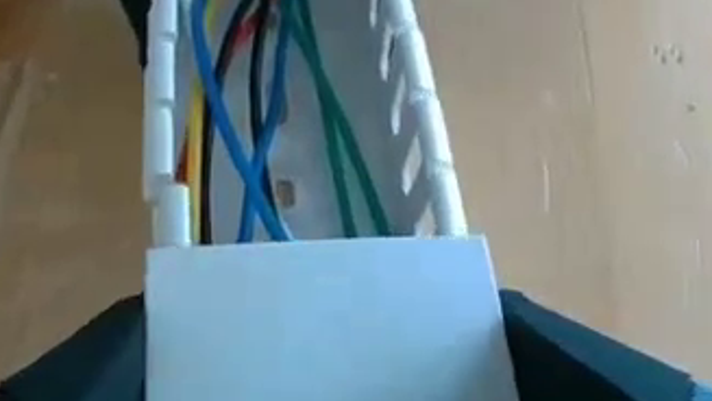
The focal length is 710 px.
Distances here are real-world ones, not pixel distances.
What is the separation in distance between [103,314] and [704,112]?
147mm

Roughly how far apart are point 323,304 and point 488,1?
0.375 ft

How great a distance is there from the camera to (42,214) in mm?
146

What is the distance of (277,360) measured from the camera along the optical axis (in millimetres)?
90

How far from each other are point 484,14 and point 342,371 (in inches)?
4.60

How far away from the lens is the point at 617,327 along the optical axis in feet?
0.49

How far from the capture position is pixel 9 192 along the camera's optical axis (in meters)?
0.15

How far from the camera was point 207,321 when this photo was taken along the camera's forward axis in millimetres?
91

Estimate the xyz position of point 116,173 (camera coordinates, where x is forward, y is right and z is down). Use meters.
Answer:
(0.153, -0.054, -0.006)

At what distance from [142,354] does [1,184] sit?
3.11 inches

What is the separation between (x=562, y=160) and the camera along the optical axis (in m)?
0.17

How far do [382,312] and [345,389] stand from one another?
1.1cm

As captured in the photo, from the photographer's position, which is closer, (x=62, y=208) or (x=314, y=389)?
(x=314, y=389)

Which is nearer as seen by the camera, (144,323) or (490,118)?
(144,323)

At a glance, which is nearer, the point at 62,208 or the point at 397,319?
the point at 397,319

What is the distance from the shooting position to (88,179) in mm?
151

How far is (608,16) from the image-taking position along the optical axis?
18.4cm

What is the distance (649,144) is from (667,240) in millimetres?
23

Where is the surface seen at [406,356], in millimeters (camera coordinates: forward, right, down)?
(92, 6, 20)

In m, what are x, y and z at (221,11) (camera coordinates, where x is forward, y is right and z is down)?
(0.138, -0.027, -0.037)

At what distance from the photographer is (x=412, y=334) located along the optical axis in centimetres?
9.4
